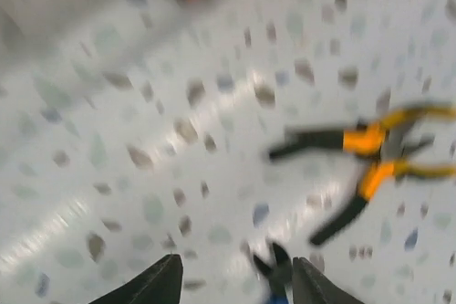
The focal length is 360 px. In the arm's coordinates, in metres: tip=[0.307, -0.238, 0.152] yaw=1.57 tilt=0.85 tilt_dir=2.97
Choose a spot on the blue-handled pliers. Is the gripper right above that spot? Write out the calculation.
Blue-handled pliers: pixel (279, 274)
Spot straight below the gripper: (209, 232)
Gap right in the image ≈ 0.056 m
Gap up in the image ≈ -0.034 m
Image right, in the arm's axes = (cos(yaw), sin(yaw)) = (cos(1.57), sin(1.57)) = (0.001, 1.000)
Image up, in the arm's axes = (-sin(yaw), cos(yaw)) = (-1.000, 0.001)
Move = gap right × image right + gap up × image up = 0.056 × (0.001, 1.000) + (-0.034) × (-1.000, 0.001) = (0.034, 0.056) m
Goal = tip + move = (0.307, -0.238) + (0.034, 0.056) = (0.341, -0.182) m
Length of the move = √(0.034² + 0.056²) = 0.066 m
Lined up (within 0.02 m)? 0.066 ≥ 0.02, so no
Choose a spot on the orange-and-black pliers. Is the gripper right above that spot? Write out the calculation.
Orange-and-black pliers: pixel (378, 141)
Spot straight below the gripper: (209, 232)
Gap right in the image ≈ 0.135 m
Gap up in the image ≈ 0.075 m
Image right, in the arm's axes = (cos(yaw), sin(yaw)) = (cos(1.57), sin(1.57)) = (0.001, 1.000)
Image up, in the arm's axes = (-sin(yaw), cos(yaw)) = (-1.000, 0.001)
Move = gap right × image right + gap up × image up = 0.135 × (0.001, 1.000) + 0.075 × (-1.000, 0.001) = (-0.075, 0.135) m
Goal = tip + move = (0.307, -0.238) + (-0.075, 0.135) = (0.232, -0.103) m
Length of the move = √((-0.075)² + 0.135²) = 0.154 m
Lined up (within 0.02 m)? 0.154 ≥ 0.02, so no
